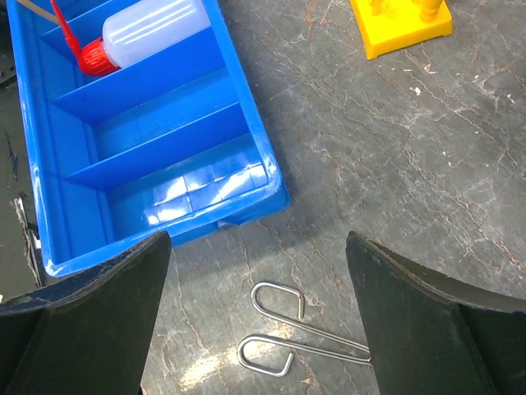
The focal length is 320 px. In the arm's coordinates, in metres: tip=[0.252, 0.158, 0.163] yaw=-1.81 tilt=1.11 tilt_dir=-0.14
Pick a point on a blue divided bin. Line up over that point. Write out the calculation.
Blue divided bin: at (150, 147)
Where the gripper would land: (291, 259)
Error right in the picture: about -0.119 m
Error up in the picture: about 0.099 m
Picture right, in the arm's axes = (cos(yaw), sin(yaw)) = (cos(-1.81), sin(-1.81)) = (-0.237, -0.972)
Picture up, in the arm's axes = (-sin(yaw), cos(yaw)) = (0.972, -0.237)
Move = error right * picture right + error up * picture up = -0.119 * (-0.237, -0.972) + 0.099 * (0.972, -0.237) = (0.124, 0.092) m
New position = tip + move = (0.252, 0.158) + (0.124, 0.092) = (0.376, 0.250) m
Length of the move = sqrt(0.124^2 + 0.092^2) = 0.154 m
Already lined up (within 0.02 m)? 0.154 >= 0.02, so no
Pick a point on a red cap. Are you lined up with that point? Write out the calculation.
Red cap: at (94, 62)
Where the gripper would land: (291, 259)
Error right in the picture: about -0.195 m
Error up in the picture: about 0.205 m
Picture right, in the arm's axes = (cos(yaw), sin(yaw)) = (cos(-1.81), sin(-1.81)) = (-0.237, -0.972)
Picture up, in the arm's axes = (-sin(yaw), cos(yaw)) = (0.972, -0.237)
Move = error right * picture right + error up * picture up = -0.195 * (-0.237, -0.972) + 0.205 * (0.972, -0.237) = (0.245, 0.141) m
New position = tip + move = (0.252, 0.158) + (0.245, 0.141) = (0.497, 0.299) m
Length of the move = sqrt(0.245^2 + 0.141^2) = 0.283 m
Lined up (within 0.02 m)? 0.283 >= 0.02, so no
